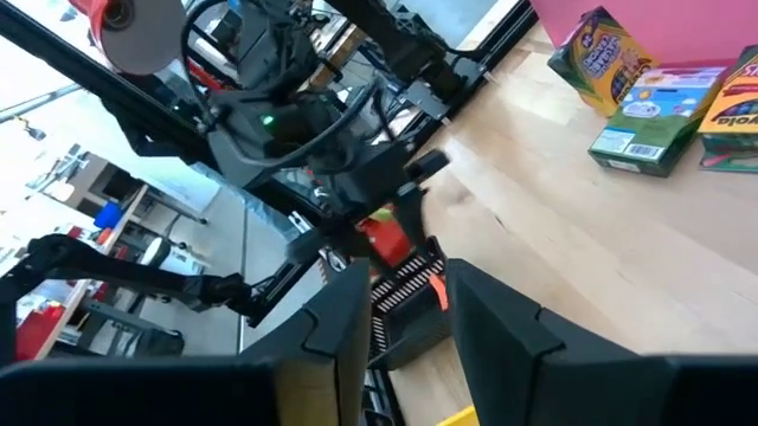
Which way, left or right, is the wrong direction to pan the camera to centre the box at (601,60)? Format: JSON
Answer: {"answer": "left"}
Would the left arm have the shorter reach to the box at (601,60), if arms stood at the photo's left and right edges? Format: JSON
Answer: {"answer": "no"}
